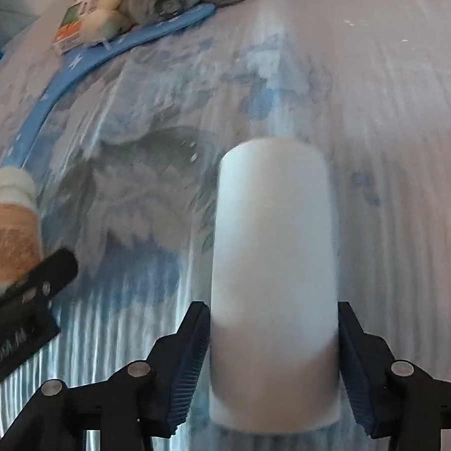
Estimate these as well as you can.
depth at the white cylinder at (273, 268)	10 cm
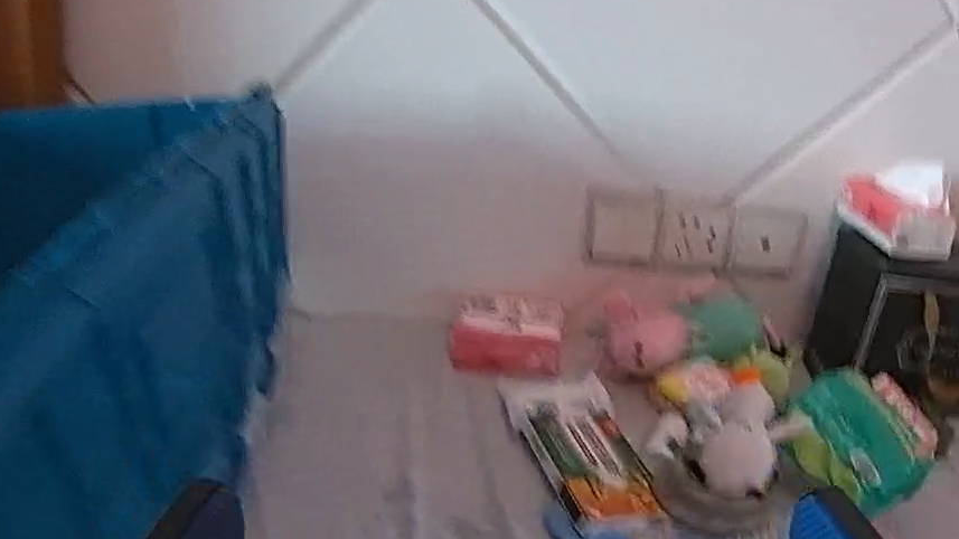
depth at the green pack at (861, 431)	52 cm
